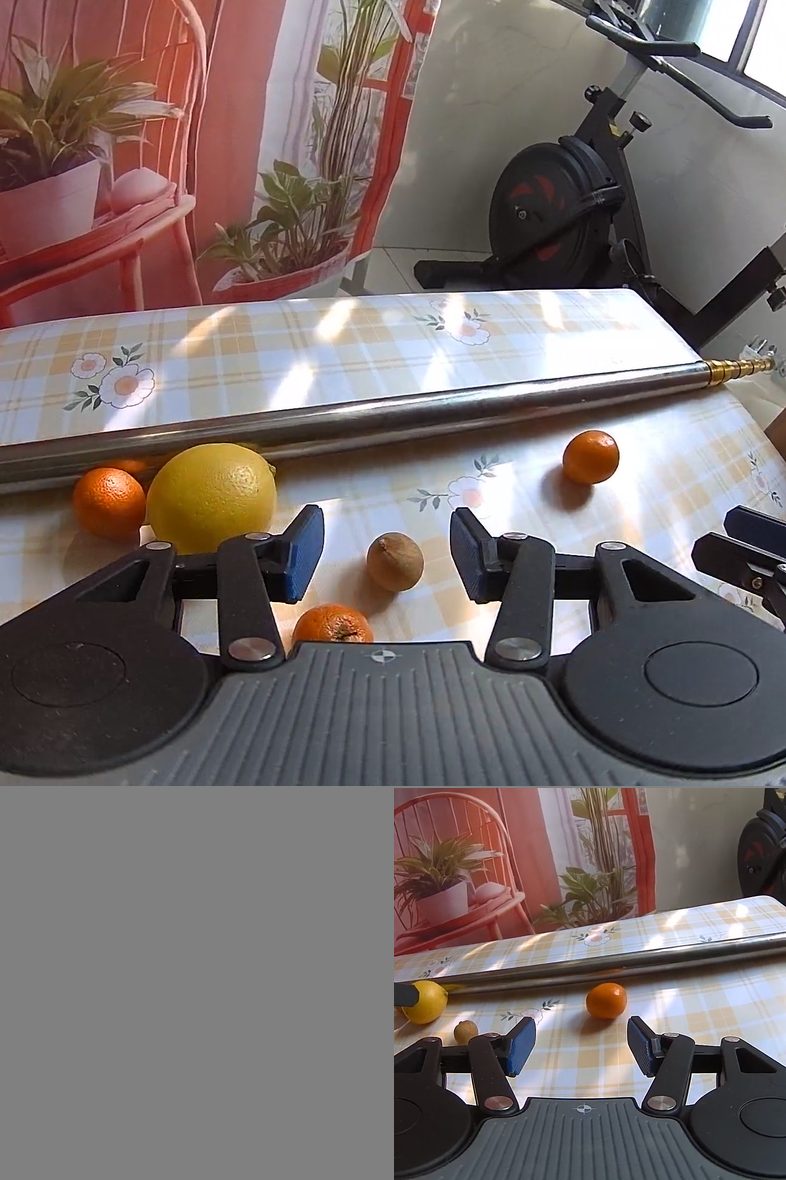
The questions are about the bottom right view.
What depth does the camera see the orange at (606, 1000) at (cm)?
about 25.7 cm
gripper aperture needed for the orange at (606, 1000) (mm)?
about 40 mm
